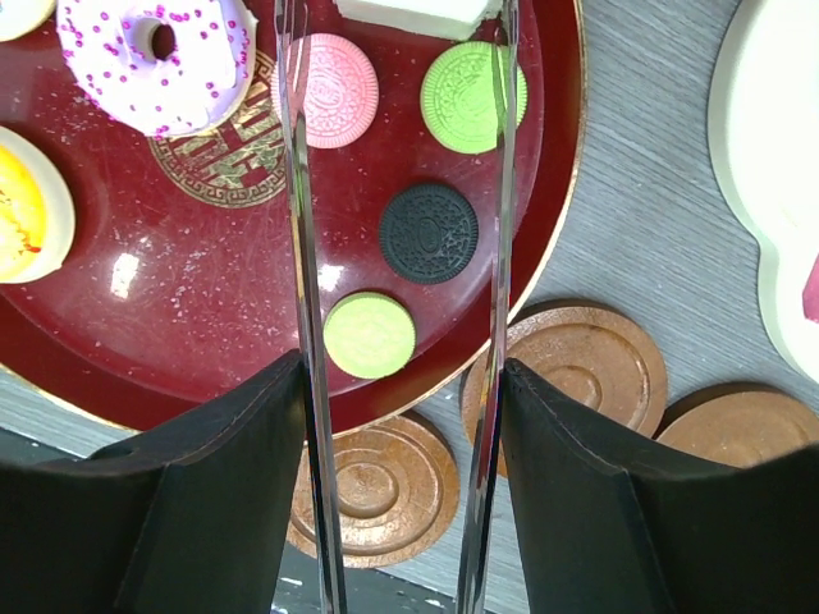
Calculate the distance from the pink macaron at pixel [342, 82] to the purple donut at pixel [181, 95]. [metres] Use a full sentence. The straight-line distance between the pink macaron at pixel [342, 82] and the purple donut at pixel [181, 95] is 0.063 meters.
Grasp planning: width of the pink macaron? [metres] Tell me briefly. For the pink macaron, the width is 0.030 meters.
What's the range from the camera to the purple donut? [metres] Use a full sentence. The camera is separated from the purple donut by 0.183 meters.
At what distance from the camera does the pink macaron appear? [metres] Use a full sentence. Relative to the camera, the pink macaron sits at a depth of 0.207 meters.
